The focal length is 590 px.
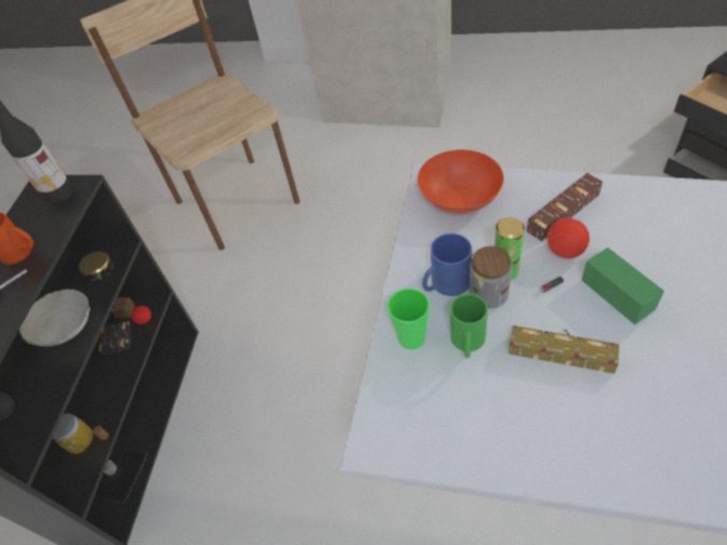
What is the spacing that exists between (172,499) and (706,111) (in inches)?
86.23

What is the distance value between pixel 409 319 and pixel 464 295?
0.120 metres

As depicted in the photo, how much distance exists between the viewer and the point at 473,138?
8.907 feet

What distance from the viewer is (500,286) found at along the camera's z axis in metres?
1.054

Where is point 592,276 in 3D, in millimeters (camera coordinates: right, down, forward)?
(435, 7, 1090)

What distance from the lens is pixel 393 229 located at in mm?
2411

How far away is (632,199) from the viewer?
1.246 m

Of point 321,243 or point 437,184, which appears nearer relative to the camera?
point 437,184

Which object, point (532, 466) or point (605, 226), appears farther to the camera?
point (605, 226)

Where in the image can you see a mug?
[449,274]

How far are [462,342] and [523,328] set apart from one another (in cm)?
11.2

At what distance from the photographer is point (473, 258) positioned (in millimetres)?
1058

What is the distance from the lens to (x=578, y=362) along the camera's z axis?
1002mm

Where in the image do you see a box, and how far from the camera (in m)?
[564, 205], 1.201 m

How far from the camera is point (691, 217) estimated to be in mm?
1194

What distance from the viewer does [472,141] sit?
106.54 inches

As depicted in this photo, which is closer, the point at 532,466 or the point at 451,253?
the point at 532,466

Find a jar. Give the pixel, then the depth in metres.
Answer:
(490, 275), 1.032 metres

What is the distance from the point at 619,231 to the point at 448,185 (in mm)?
383

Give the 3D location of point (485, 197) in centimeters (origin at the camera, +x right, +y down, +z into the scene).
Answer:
(27.1, -16.7, 128.8)
